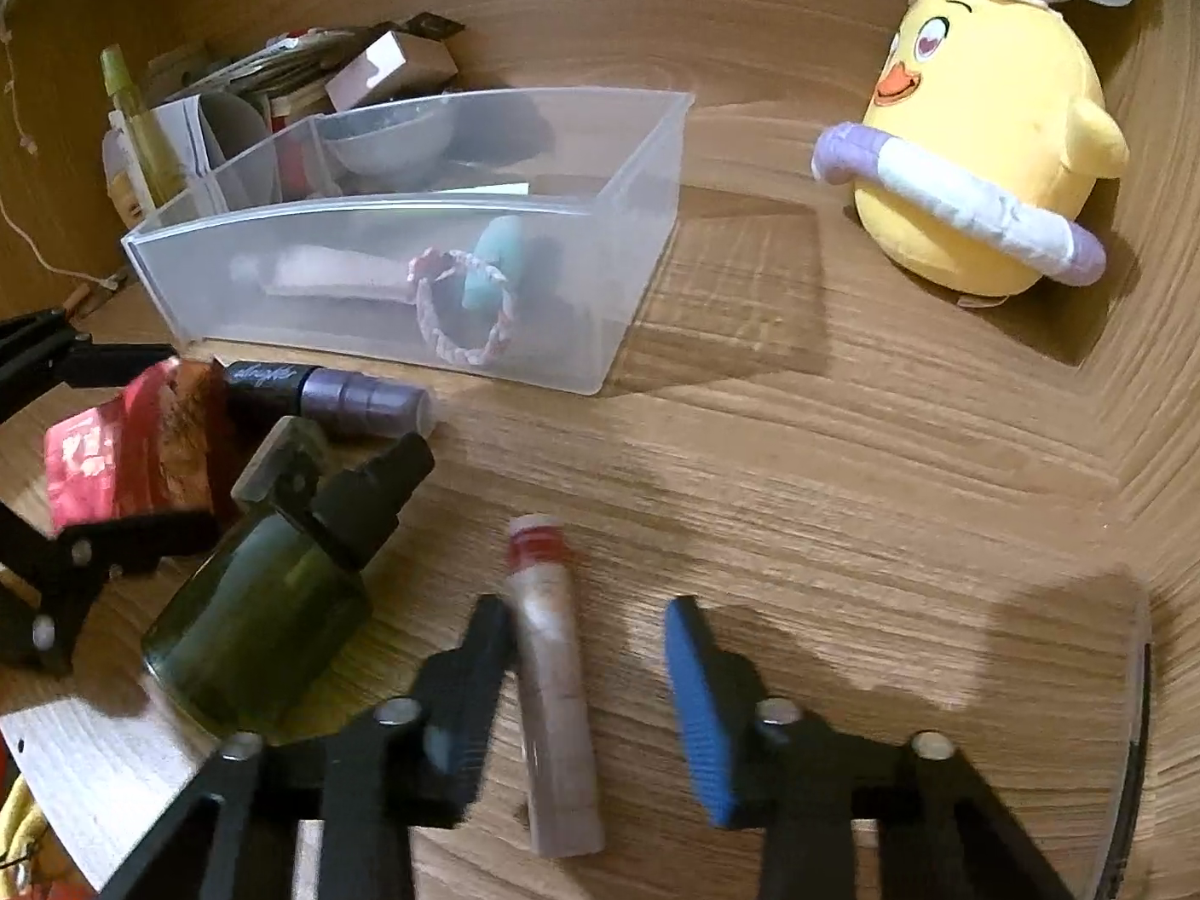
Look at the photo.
**which way does the green spray bottle need to move to get to the slim pinkish tube? left or right? Return JSON.**
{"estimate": "right"}

**Does the slim pinkish tube measure under 2.5cm across? Return JSON.**
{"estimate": true}

